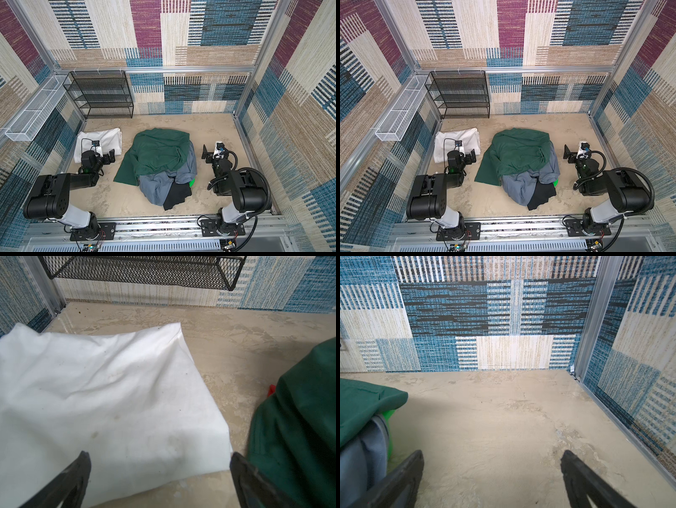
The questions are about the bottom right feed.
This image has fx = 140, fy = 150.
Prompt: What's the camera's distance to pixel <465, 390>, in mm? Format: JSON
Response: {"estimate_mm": 383}

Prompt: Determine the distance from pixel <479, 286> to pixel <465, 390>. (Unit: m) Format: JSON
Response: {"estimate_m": 0.279}

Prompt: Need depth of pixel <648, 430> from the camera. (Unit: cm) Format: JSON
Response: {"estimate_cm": 32.4}

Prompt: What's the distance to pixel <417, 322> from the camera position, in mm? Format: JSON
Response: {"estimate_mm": 419}

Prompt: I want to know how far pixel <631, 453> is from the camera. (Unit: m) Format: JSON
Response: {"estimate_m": 0.261}

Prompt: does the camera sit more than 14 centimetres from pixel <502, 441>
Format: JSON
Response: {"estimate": true}

